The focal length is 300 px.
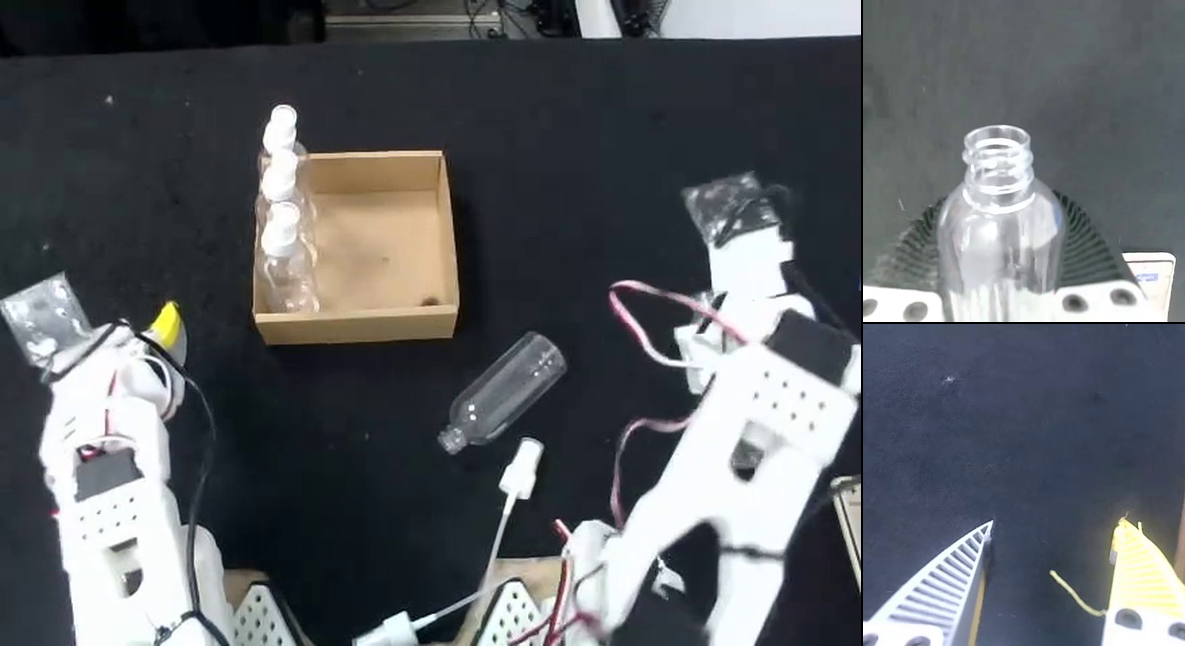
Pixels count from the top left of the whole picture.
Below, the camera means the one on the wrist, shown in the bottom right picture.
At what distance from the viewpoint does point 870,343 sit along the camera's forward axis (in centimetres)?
25.7

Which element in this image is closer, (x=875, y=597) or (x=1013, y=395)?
(x=875, y=597)

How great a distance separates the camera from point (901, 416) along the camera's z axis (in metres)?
0.226

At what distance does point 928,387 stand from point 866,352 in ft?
0.206

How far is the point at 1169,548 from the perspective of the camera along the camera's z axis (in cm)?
20.0

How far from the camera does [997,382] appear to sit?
25.3 cm

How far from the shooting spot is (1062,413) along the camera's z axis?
0.804 ft

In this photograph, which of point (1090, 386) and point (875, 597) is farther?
point (1090, 386)

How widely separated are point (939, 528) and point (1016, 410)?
10.9cm

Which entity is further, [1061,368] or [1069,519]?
[1061,368]

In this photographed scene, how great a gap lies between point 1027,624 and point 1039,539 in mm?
50

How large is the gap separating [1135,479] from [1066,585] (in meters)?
0.094

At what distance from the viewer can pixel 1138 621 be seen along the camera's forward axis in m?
0.077

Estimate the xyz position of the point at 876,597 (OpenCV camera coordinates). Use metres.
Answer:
(-0.081, 0.062, 0.170)

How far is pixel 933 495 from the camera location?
7.89 inches

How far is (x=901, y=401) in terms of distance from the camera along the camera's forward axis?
233 mm

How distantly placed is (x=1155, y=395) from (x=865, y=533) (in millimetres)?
249

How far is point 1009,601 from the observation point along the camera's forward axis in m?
0.176

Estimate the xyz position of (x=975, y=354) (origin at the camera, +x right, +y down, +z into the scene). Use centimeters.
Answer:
(-4.1, -11.3, 26.5)

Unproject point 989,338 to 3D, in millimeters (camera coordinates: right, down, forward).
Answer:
(-31, -132, 276)

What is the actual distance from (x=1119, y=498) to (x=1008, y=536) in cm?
8.3
